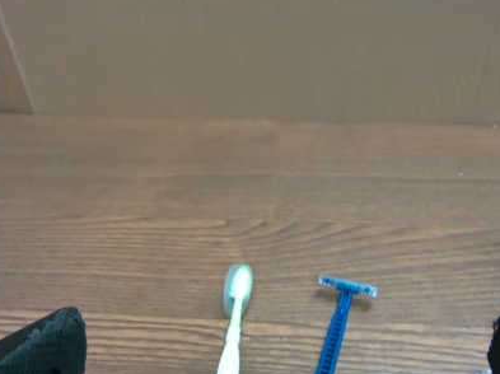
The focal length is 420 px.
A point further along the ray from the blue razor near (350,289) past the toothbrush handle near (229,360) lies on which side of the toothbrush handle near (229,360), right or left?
left
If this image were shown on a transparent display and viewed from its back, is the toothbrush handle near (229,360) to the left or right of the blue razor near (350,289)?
right
